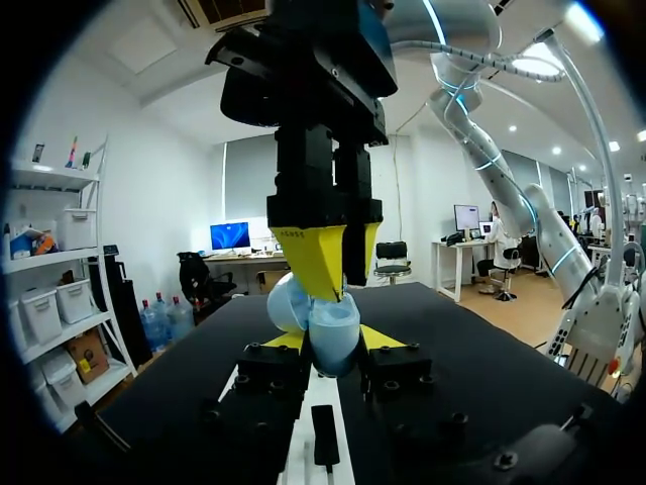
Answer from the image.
Is distance camera to the light blue earbud case at 331,327 smaller than 0.048 meters? Write 1 for yes and 0 for no.
0
Could you check which is nearer to the camera, the spot at 184,139 or the spot at 244,379?
The spot at 244,379.
How far back from the lens is the spot at 212,151?
2.76 meters.
Estimate how far from the lens the spot at 223,241 is.
2.57 meters.
distance from camera to the spot at 318,175?
0.08 meters.
How do the spot at 238,141 and the spot at 173,326 compare, which is closer to the camera?
The spot at 173,326.
